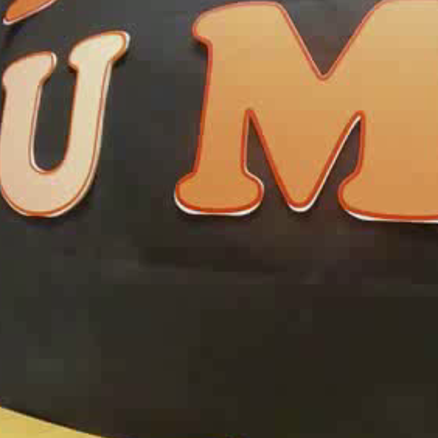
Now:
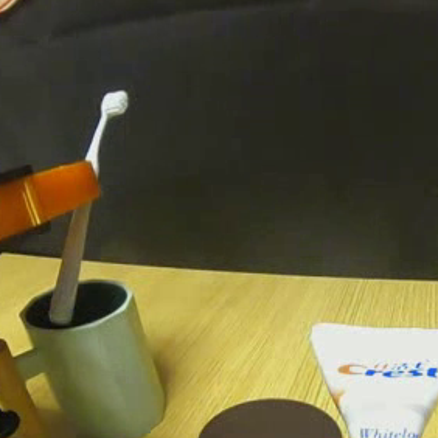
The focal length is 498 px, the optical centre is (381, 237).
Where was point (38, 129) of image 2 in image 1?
[75, 329]
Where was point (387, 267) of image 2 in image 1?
out of view
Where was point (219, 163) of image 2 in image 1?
[231, 386]
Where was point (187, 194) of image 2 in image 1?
[202, 405]
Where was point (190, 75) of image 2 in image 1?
[213, 316]
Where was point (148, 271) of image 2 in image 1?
out of view
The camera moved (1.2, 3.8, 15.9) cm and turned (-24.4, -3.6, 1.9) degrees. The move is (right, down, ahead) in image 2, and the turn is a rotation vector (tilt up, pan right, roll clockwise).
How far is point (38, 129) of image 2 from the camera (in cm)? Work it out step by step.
In image 1: (75, 329)
Lens distortion: too large to triangulate
Depth by eye ≈ 47.5 cm
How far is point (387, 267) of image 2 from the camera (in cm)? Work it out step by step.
In image 1: out of view, so can't triangulate
Depth by eye ≈ 48.9 cm
